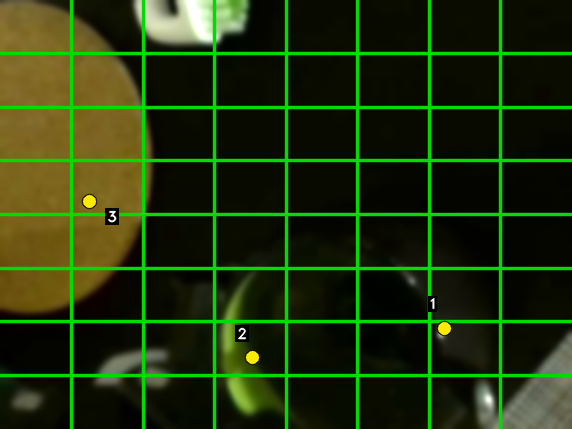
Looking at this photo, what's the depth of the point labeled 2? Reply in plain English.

The distance between the camera and the point labeled 2 comes out to 284 millimetres.

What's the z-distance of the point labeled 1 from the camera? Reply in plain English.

The range from the camera to the point labeled 1 is 232 millimetres.

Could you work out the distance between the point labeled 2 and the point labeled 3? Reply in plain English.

A string stretched from the point labeled 2 to the point labeled 3 would measure 174 millimetres.

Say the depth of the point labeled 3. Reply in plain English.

The camera is separated from the point labeled 3 by 410 millimetres.

